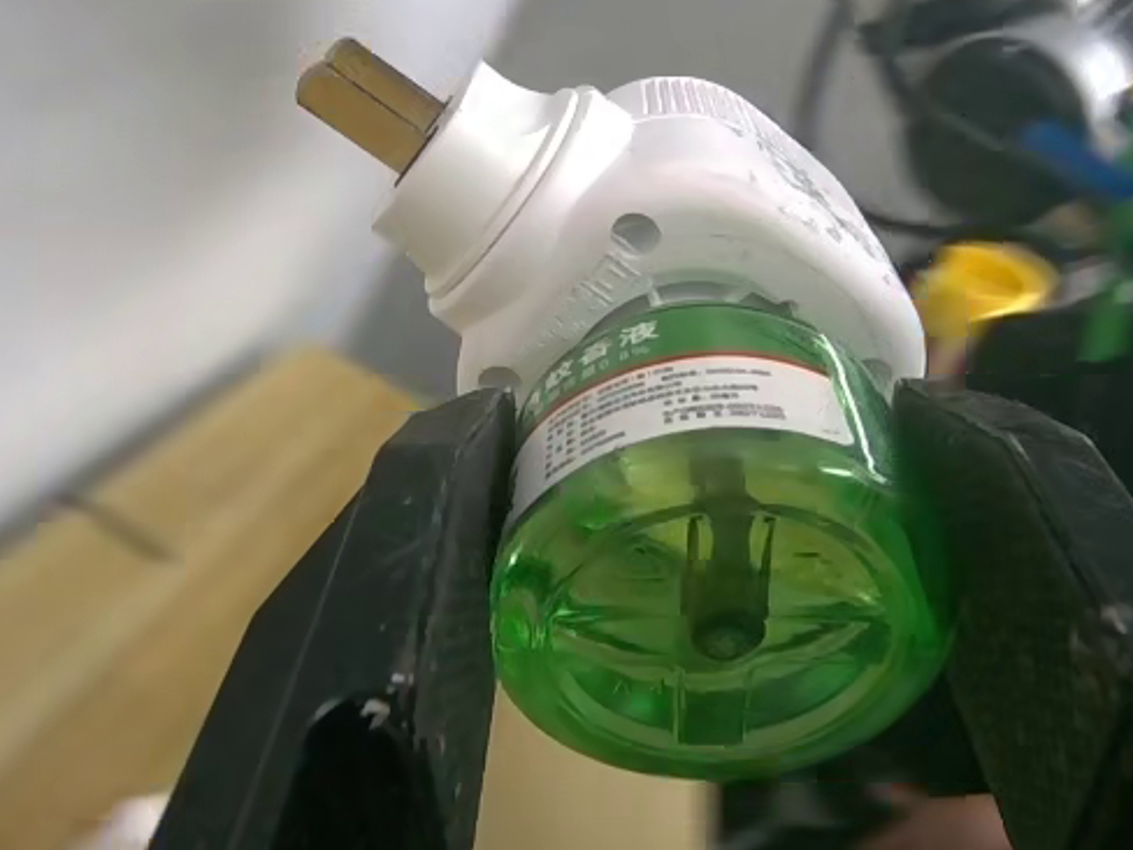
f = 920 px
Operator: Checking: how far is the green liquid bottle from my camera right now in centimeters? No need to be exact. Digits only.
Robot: 8
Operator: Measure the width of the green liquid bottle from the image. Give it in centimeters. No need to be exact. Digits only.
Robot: 4
